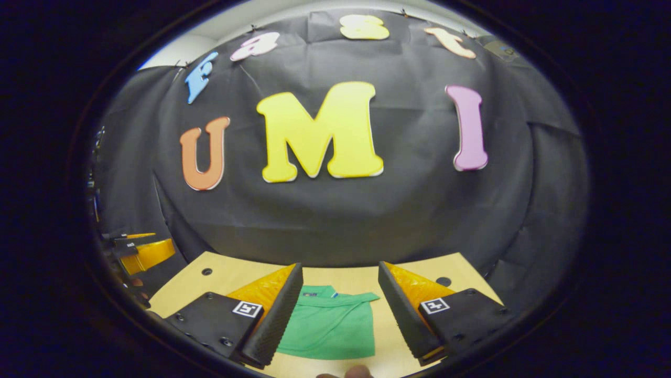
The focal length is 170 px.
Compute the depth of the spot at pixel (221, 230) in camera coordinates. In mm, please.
557 mm
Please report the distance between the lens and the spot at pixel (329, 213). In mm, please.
489 mm
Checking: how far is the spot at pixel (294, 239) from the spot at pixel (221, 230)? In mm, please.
333 mm
